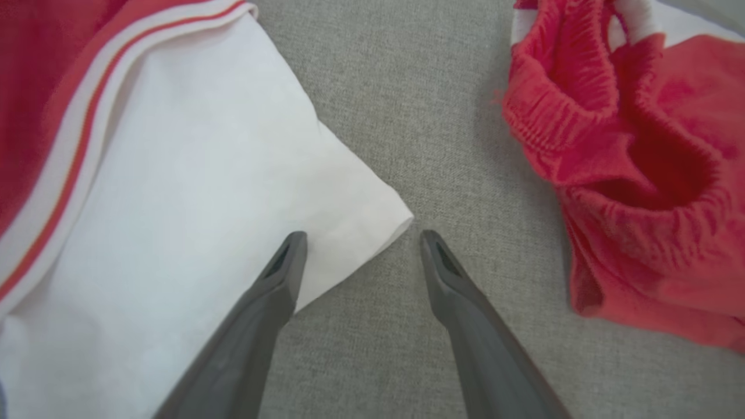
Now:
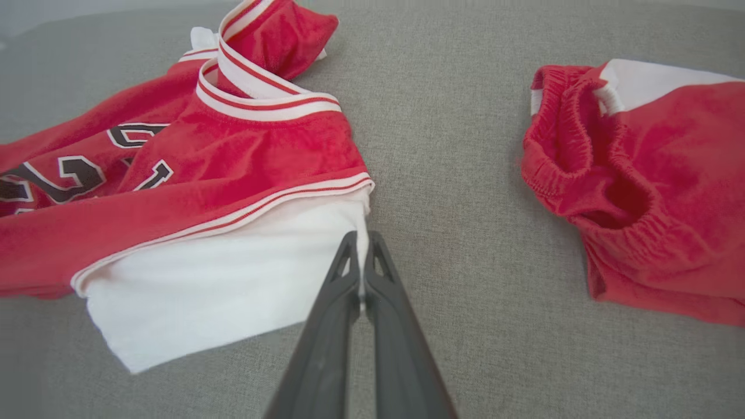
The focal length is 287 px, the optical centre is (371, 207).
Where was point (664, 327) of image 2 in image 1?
[652, 350]
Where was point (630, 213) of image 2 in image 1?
[662, 190]
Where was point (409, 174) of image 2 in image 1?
[328, 103]
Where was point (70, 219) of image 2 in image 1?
out of view
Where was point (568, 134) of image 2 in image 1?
[579, 59]
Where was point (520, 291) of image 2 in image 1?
hidden
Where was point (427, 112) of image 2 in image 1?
[366, 18]
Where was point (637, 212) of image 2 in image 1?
[678, 186]
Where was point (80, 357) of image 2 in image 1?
out of view
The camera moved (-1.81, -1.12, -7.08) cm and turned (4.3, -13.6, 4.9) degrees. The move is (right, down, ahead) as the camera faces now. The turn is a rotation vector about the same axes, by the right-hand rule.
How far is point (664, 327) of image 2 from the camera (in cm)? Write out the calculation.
Match in image 1: (652, 350)
Lens distortion: too large to triangulate
Depth by eye ≈ 14.5 cm
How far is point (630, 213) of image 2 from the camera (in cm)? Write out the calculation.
Match in image 1: (662, 190)
Lens distortion: too large to triangulate
Depth by eye ≈ 12.9 cm
